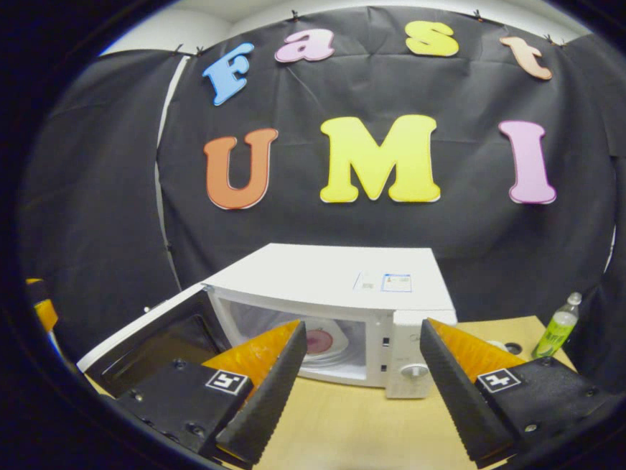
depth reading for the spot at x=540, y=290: 470 millimeters.
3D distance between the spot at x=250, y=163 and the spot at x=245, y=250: 368 millimeters.
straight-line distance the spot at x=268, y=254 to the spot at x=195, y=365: 483 millimeters.
